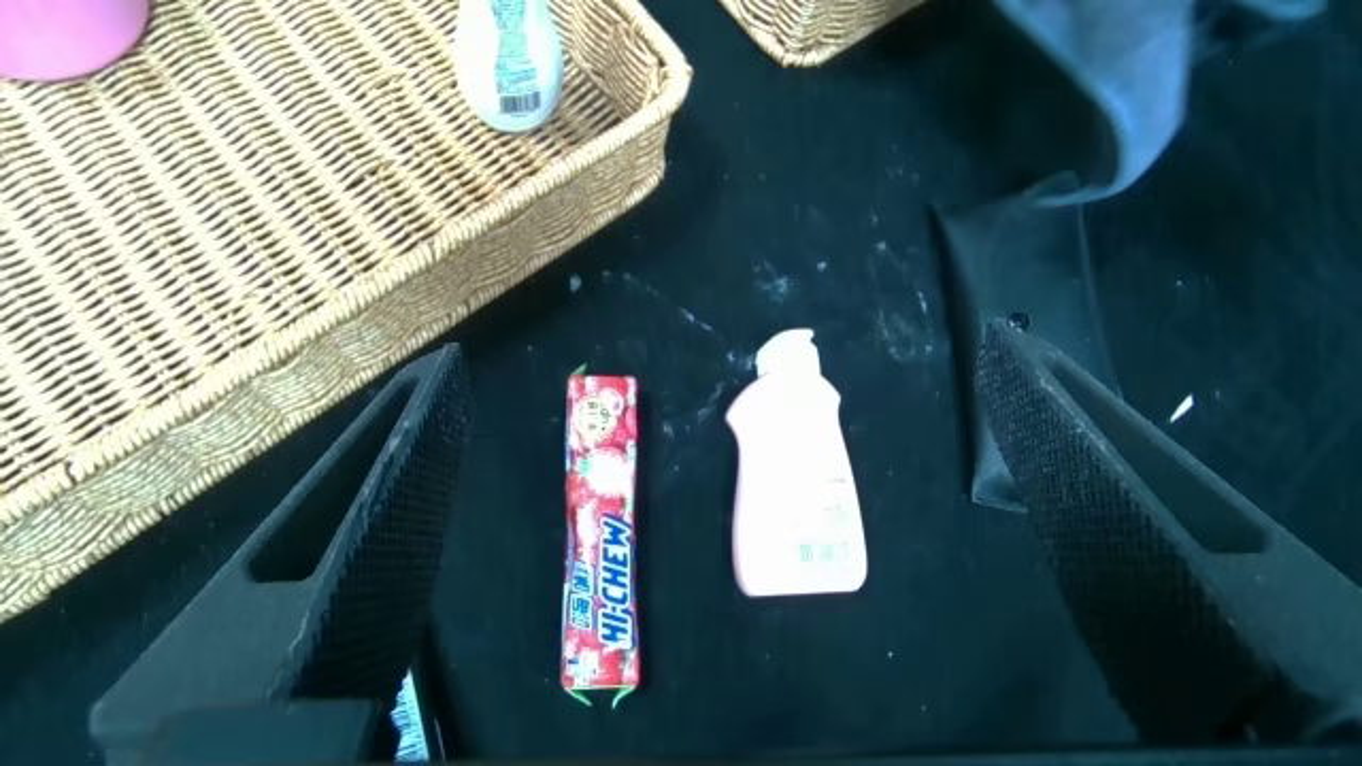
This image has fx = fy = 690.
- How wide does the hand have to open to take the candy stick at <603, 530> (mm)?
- It's about 27 mm across.
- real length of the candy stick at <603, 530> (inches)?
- About 4.9 in, I think.
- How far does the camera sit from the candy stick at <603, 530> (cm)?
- Somewhere near 27.7 cm.
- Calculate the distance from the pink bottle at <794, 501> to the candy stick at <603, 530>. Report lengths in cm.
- About 7.9 cm.
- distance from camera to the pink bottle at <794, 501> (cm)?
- The pink bottle at <794, 501> sits about 28.1 cm away.
